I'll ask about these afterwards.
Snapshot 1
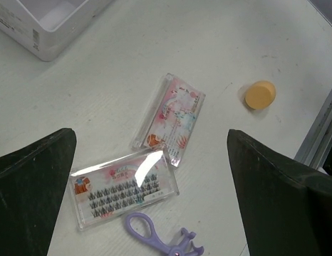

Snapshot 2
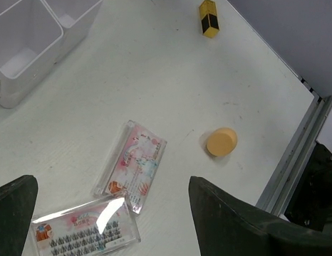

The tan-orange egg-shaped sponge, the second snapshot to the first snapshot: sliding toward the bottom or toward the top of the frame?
toward the top

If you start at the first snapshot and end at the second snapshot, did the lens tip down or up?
up

